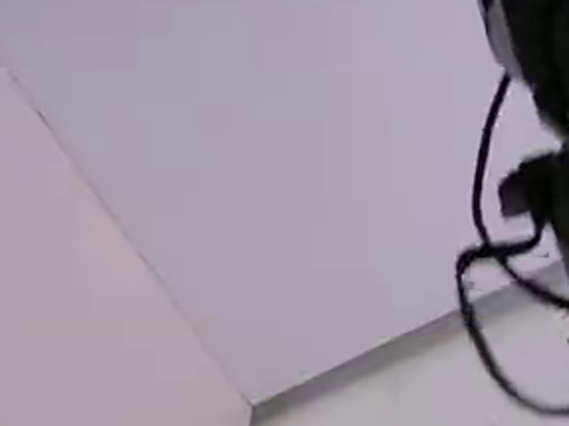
What's the z-distance of point 512,18 from the camera?
1. 18.2 inches 2. 9.9 inches 3. 5.3 inches
2
What's the range from the camera to point 157,353?
1. 45.0 inches 2. 31.7 inches 3. 15.7 inches 4. 22.3 inches
2
What depth would a depth sensor at the camera report for point 20,361?
1. 11.6 inches 2. 23.2 inches 3. 46.5 inches
2
How far apart are point 248,66 and point 407,383 in real space, point to point?
1. 8.6 inches 2. 15.5 inches
2
Estimate the distance between the camera and point 248,66.
1. 31.7 inches 2. 68.9 inches
1
Is point 276,104 in excess of 50 inches from the lens?
1. Yes 2. No
2
